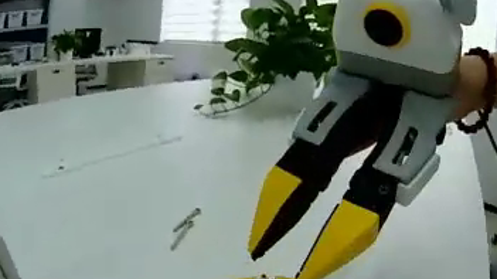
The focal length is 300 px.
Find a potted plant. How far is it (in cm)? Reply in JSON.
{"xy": [289, 43], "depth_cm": 79.2}
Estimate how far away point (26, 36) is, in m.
3.475
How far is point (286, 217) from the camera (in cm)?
15.1
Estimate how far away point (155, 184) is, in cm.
40.0
